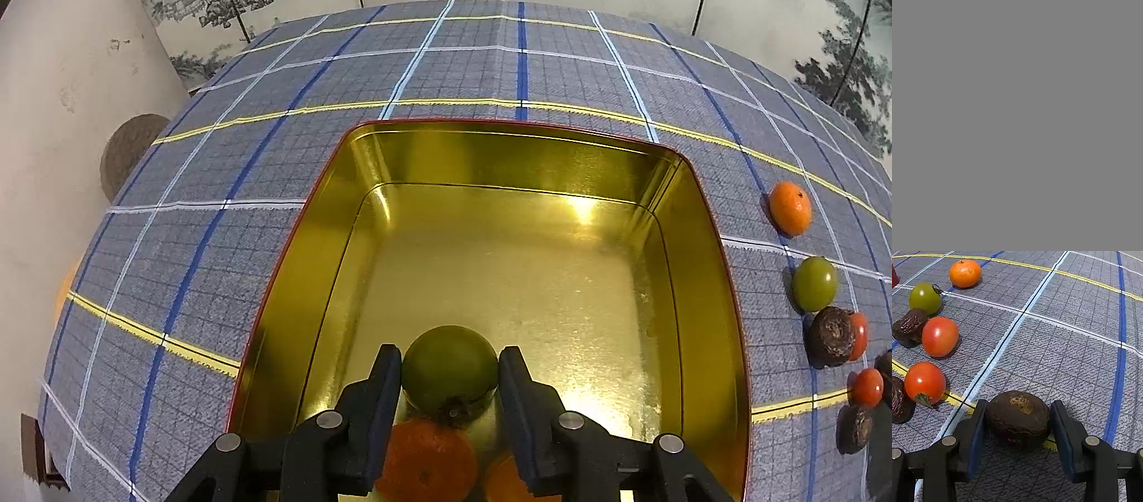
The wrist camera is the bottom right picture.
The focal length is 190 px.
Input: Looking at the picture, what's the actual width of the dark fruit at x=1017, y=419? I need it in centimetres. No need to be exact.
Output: It's about 4 cm across.
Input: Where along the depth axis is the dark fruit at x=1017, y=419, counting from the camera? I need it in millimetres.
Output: Around 96 mm.
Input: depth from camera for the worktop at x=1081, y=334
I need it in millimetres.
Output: The depth is 169 mm.
